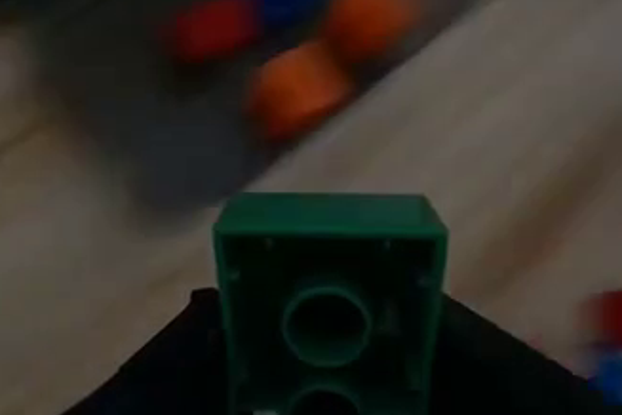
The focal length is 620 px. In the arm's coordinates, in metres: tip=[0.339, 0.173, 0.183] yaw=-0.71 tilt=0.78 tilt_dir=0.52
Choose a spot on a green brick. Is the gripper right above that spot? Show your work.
Green brick: pixel (330, 256)
Where the gripper would land: (329, 328)
Error right in the picture ≈ -0.010 m
Error up in the picture ≈ 0.004 m
Picture right, in the arm's axes = (cos(yaw), sin(yaw)) = (cos(-0.71), sin(-0.71)) = (0.758, -0.652)
Picture up, in the arm's axes = (-sin(yaw), cos(yaw)) = (0.652, 0.758)
Move = error right × picture right + error up × picture up = -0.010 × (0.758, -0.652) + 0.004 × (0.652, 0.758) = (-0.005, 0.010) m
Target = tip + move = (0.339, 0.173) + (-0.005, 0.010) = (0.334, 0.183) m
Length of the move = √((-0.005)² + 0.010²) = 0.011 m
Lined up (within 0.02 m)? 0.011 < 0.02, so yes
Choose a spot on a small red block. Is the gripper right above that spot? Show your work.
Small red block: pixel (215, 31)
Where the gripper would land: (329, 328)
Error right in the picture ≈ 0.004 m
Error up in the picture ≈ 0.164 m
Picture right, in the arm's axes = (cos(yaw), sin(yaw)) = (cos(-0.71), sin(-0.71)) = (0.758, -0.652)
Picture up, in the arm's axes = (-sin(yaw), cos(yaw)) = (0.652, 0.758)
Move = error right × picture right + error up × picture up = 0.004 × (0.758, -0.652) + 0.164 × (0.652, 0.758) = (0.110, 0.122) m
Target = tip + move = (0.339, 0.173) + (0.110, 0.122) = (0.449, 0.295) m
Length of the move = √(0.110² + 0.122²) = 0.164 m
Lined up (within 0.02 m)? 0.164 ≥ 0.02, so no
